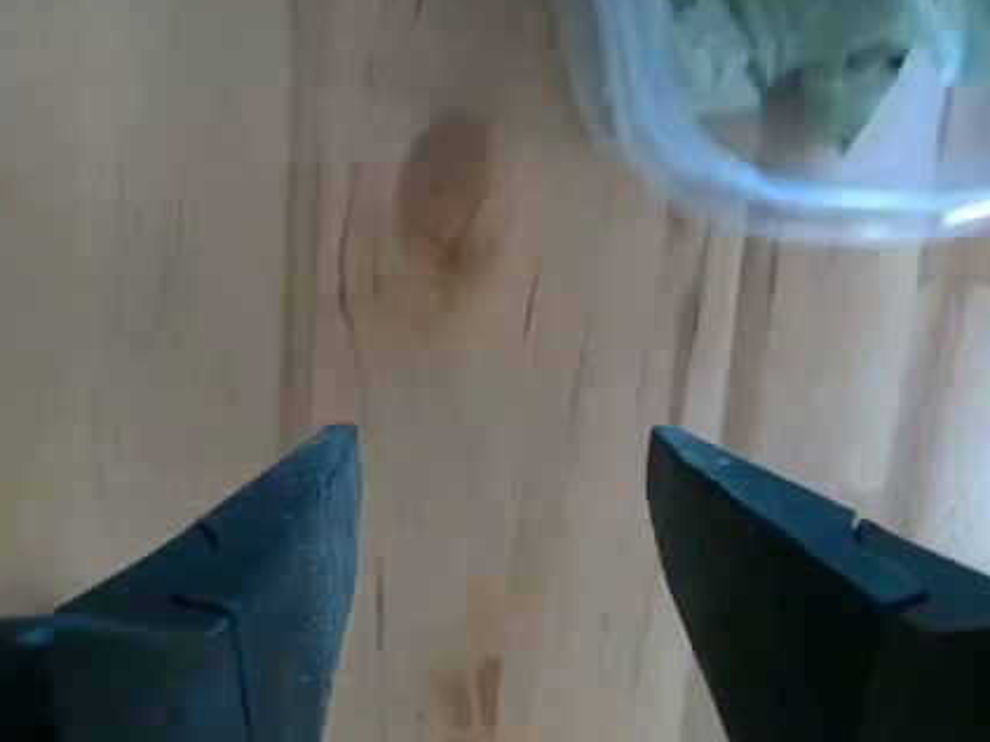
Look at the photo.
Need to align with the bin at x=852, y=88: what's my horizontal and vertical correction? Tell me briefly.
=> About 7.4 centimetres to the right and 4.7 centimetres up.
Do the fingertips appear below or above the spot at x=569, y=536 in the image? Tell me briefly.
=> The fingertips appear above the spot at x=569, y=536 in the image.
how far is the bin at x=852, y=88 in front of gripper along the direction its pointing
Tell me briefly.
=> Something like 6.5 centimetres.
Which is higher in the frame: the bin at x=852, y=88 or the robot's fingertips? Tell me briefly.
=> In the frame, the bin at x=852, y=88 appears higher than the robot's fingertips.
